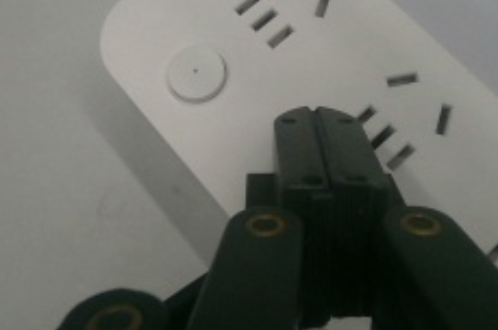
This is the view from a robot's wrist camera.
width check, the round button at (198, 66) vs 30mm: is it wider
No.
